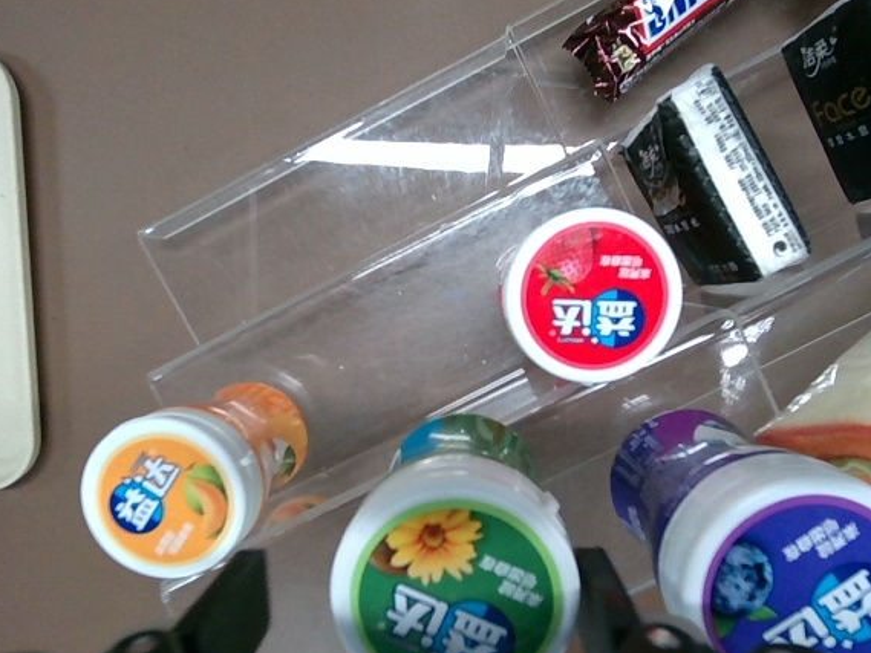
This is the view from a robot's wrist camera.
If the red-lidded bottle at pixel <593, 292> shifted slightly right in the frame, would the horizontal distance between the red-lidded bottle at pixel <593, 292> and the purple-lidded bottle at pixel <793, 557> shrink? Yes.
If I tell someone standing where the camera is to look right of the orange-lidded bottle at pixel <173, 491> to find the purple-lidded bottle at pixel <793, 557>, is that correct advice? Yes.
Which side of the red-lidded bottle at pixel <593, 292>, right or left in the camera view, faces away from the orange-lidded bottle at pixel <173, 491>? Right.
